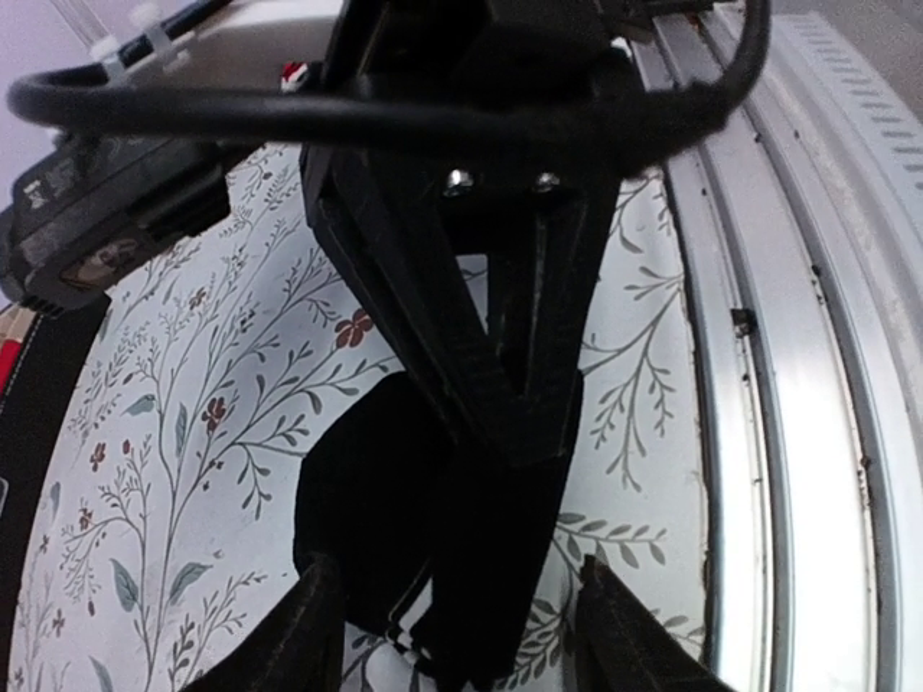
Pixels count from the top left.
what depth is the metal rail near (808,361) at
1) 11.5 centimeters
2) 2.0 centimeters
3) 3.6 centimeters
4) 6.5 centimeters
1)
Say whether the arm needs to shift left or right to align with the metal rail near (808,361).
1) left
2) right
2)
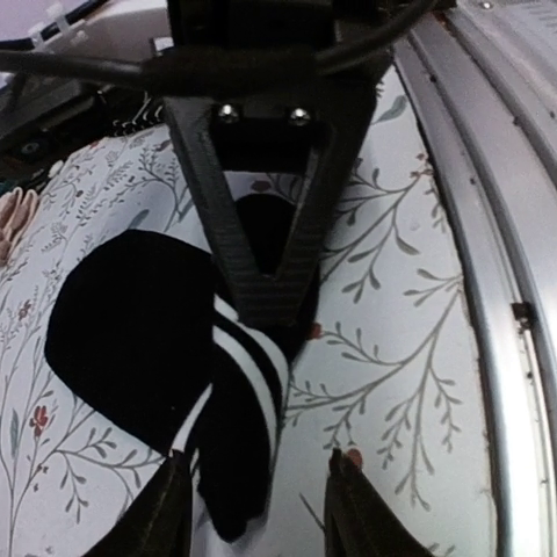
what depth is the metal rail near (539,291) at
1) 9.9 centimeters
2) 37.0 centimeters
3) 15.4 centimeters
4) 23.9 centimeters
1)
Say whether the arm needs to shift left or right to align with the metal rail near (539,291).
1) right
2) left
1)
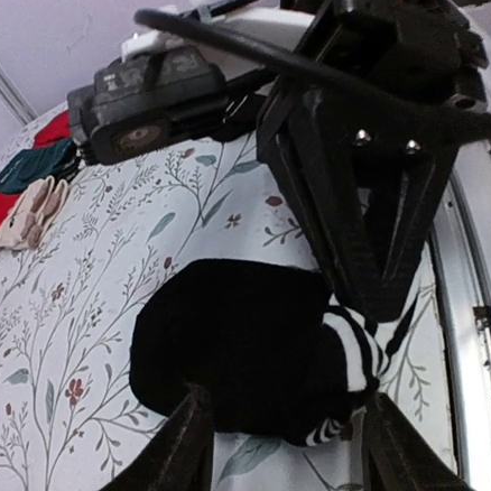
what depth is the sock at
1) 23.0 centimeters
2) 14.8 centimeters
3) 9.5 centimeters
2)
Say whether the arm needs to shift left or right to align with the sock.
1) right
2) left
2)
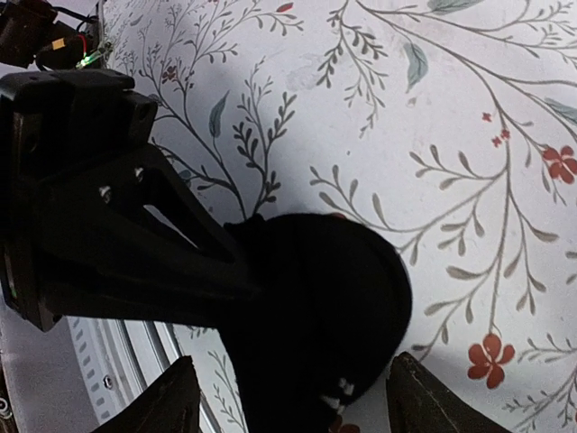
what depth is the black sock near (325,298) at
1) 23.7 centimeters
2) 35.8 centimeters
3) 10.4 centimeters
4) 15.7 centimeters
3)
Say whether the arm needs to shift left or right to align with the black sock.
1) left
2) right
2)
